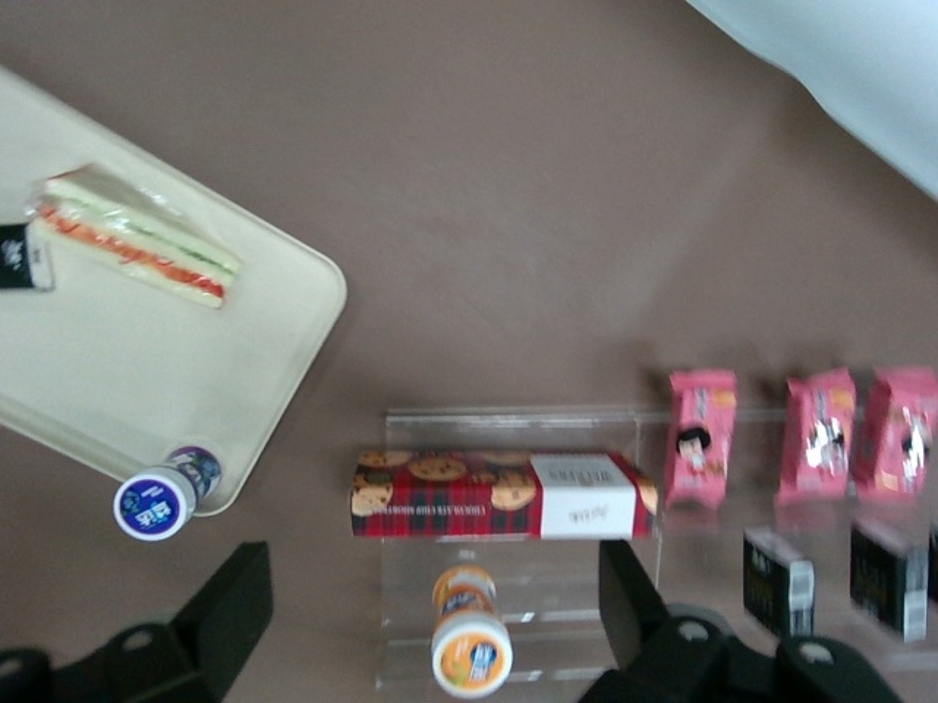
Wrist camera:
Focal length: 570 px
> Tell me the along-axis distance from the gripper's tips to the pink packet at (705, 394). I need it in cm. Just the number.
32.8
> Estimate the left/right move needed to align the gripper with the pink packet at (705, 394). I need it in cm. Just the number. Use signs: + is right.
20.5
